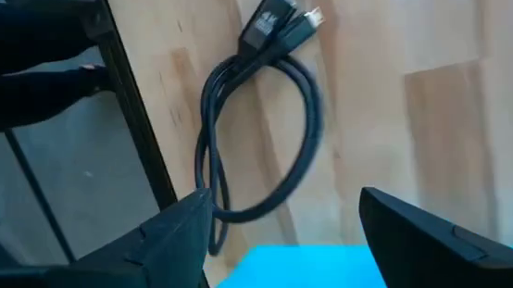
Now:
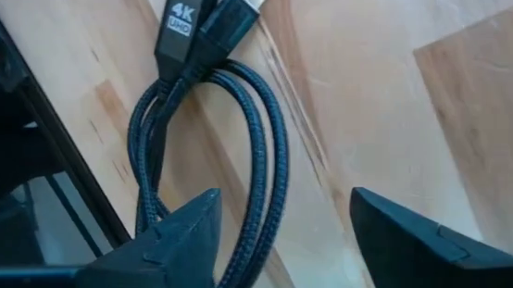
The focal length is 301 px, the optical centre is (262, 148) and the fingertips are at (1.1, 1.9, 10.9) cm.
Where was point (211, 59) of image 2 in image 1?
[279, 53]
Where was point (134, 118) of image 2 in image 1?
[209, 80]
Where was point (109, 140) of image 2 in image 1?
[172, 91]
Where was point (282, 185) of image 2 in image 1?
[312, 156]
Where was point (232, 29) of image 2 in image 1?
[298, 37]
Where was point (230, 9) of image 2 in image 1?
[300, 25]
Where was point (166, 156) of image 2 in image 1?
[222, 110]
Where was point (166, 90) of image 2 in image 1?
[240, 65]
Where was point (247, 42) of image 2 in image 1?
[304, 46]
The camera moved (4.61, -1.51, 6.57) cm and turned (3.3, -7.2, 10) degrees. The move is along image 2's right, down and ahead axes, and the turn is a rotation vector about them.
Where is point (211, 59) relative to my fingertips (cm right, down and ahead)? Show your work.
Same point in image 1: (279, 53)
Lens distortion: small
Corrected for the turn = (279, 53) rotated by (-3.3, 7.2, -10) degrees = (301, 66)
Shift in x = 301 - 211 = 90 px
Pixels from centre = 301 - 262 = 39 px
Depth = (focal length · move right - pixels from centre · move ahead) / shift = (301 · 4.61 - 39 · 6.57) / 90 = (1387.61 - 256.23) / 90 = 1131.38 / 90 = 12.6 cm
Right of the camera = (x - centre x) · depth / focal length = (211 - 262) · 12.6 / 301 = -2.1 cm
Down from the camera = (y - centre y) · depth / focal length = (59 - 148) · 12.6 / 301 = -3.7 cm
From the fingertips = (right, down, depth) - fingertips = (-2.1, -3.7, 12.6) - (1.1, 1.9, 10.9) = (-3.2, -5.6, 1.7) cm
Would closing now pinch that exact spot? no
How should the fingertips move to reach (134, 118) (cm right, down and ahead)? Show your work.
Same point in image 1: (209, 80)
Lens distortion: small
Corrected for the turn = (209, 80) rotated by (-3.3, 7.2, -10) degrees = (238, 106)
Shift in x = 238 - 134 = 104 px
Pixels from centre = 238 - 262 = -24 px
Depth = (focal length · move right - pixels from centre · move ahead) / shift = (301 · 4.61 - (-24) · 6.57) / 104 = (1387.61 - (-157.68)) / 104 = 1545.29 / 104 = 14.9 cm
Right of the camera = (x - centre x) · depth / focal length = (134 - 262) · 14.9 / 301 = -6.3 cm
Down from the camera = (y - centre y) · depth / focal length = (118 - 148) · 14.9 / 301 = -1.5 cm
From the fingertips = (right, down, depth) - fingertips = (-6.3, -1.5, 14.9) - (1.1, 1.9, 10.9) = (-7.4, -3.4, 4.0) cm
Would closing now pinch that exact spot? no
